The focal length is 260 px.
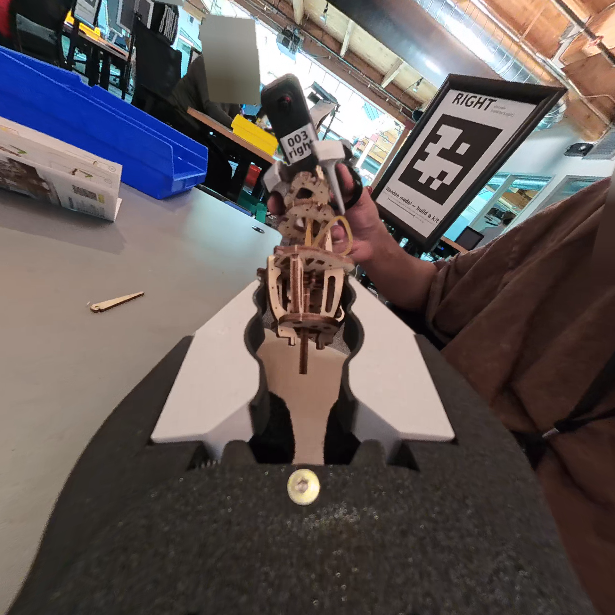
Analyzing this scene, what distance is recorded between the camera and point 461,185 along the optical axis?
1.680 ft

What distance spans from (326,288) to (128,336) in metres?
0.198

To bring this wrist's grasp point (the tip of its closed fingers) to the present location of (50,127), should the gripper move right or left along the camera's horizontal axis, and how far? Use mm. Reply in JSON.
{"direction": "left", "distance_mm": 426}

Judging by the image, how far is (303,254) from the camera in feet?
0.399

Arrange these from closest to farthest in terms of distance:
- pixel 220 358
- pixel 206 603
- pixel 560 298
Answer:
pixel 206 603
pixel 220 358
pixel 560 298

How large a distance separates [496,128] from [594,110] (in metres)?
4.467

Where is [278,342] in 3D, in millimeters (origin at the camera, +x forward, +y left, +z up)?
(331, 37, -45)

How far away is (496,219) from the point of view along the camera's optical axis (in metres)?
4.386

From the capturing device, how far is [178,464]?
56 mm

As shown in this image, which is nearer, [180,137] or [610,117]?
[180,137]

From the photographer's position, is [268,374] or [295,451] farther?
[268,374]

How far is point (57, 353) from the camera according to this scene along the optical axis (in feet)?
0.615

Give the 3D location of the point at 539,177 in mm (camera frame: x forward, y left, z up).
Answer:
(3843, -3456, 1934)

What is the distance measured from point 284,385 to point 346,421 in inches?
8.15

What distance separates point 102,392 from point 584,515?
1.225 feet

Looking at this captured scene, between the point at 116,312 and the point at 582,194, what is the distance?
0.538m

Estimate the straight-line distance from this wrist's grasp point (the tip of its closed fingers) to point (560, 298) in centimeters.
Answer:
30.1

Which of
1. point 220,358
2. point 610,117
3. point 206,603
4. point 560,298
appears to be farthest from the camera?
point 610,117

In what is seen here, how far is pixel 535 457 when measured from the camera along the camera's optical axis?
0.794ft

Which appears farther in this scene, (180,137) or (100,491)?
(180,137)

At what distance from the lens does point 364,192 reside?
0.994 feet

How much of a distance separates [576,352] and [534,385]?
4.8 cm

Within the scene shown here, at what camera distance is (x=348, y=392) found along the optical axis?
0.073 meters

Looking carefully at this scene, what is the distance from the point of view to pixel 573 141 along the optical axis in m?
3.446

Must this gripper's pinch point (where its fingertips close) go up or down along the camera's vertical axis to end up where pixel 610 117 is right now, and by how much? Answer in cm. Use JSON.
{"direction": "up", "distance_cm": 233.7}

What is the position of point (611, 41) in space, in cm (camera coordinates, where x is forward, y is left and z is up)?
(241.8, -284.7, 249.6)

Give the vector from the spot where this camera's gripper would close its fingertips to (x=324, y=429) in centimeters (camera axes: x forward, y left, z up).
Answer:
(10.0, -1.7, -13.4)
